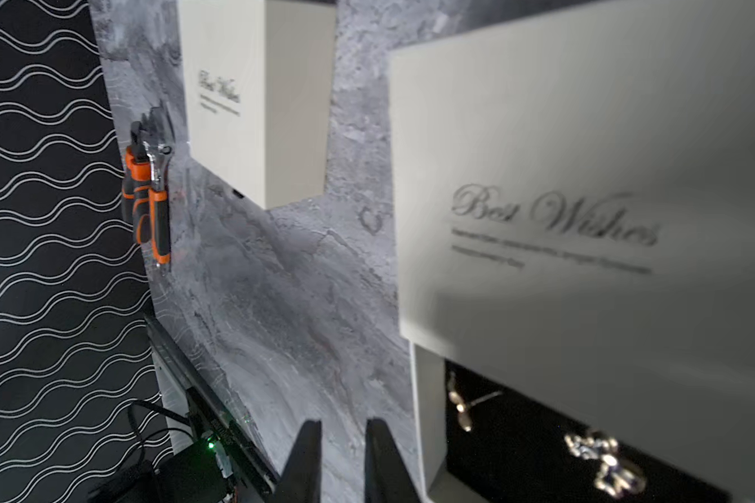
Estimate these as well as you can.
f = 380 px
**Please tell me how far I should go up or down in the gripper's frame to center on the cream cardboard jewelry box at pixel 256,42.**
up: 8.2 cm

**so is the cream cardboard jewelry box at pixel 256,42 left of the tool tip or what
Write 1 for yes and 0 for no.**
1

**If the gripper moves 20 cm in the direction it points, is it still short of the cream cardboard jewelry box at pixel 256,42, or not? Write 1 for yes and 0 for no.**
0

